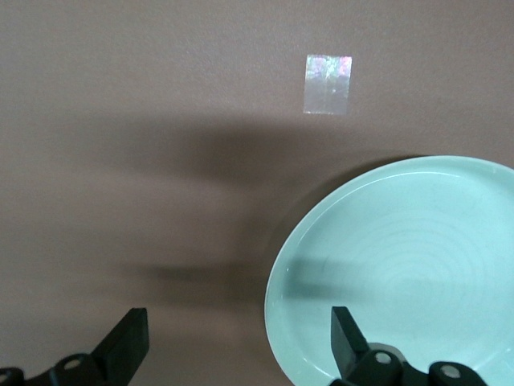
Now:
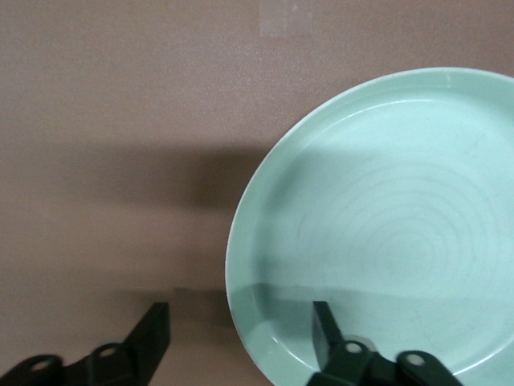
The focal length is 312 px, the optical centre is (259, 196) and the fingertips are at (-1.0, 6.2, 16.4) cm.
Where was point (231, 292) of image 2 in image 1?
[267, 298]
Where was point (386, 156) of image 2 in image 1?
[400, 212]
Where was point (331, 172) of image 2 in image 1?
[356, 222]
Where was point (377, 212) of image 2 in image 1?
[389, 255]
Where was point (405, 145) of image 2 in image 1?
[415, 205]
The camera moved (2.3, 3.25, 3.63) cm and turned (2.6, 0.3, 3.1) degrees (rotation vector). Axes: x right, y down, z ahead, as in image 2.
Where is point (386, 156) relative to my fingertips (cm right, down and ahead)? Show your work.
Same point in image 1: (400, 212)
Lens distortion: small
Corrected for the turn = (400, 212) rotated by (-2.6, -0.3, -3.1) degrees = (399, 219)
Shift in y = 219 - 156 = 63 px
Pixels from centre = 219 - 196 = 23 px
Depth = (focal length · move down - pixels from centre · move ahead) / shift = (312 · 3.25 - 23 · 3.63) / 63 = (1014 - 83.49) / 63 = 930.51 / 63 = 14.8 cm
Right of the camera = (x - centre x) · depth / focal length = (386 - 259) · 14.8 / 312 = 6.0 cm
Down from the camera = (y - centre y) · depth / focal length = (156 - 196) · 14.8 / 312 = -1.9 cm
Offset = (right, down, depth) - fingertips = (6.0, -1.9, 14.8) - (-1.0, 6.2, 16.4) = (7.0, -8.1, -1.6) cm
Between the fingers? no
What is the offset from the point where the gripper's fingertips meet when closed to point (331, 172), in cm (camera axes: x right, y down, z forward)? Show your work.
Same point in image 1: (356, 222)
Lens distortion: small
Corrected for the turn = (356, 222) rotated by (-2.6, -0.3, -3.1) degrees = (356, 231)
Shift in y = 231 - 172 = 59 px
Pixels from centre = 231 - 196 = 35 px
Depth = (focal length · move down - pixels from centre · move ahead) / shift = (312 · 3.25 - 35 · 3.63) / 59 = (1014 - 127.05) / 59 = 886.95 / 59 = 15.0 cm
Right of the camera = (x - centre x) · depth / focal length = (331 - 259) · 15.0 / 312 = 3.5 cm
Down from the camera = (y - centre y) · depth / focal length = (172 - 196) · 15.0 / 312 = -1.2 cm
Offset = (right, down, depth) - fingertips = (3.5, -1.2, 15.0) - (-1.0, 6.2, 16.4) = (4.5, -7.4, -1.4) cm
Between the fingers? no
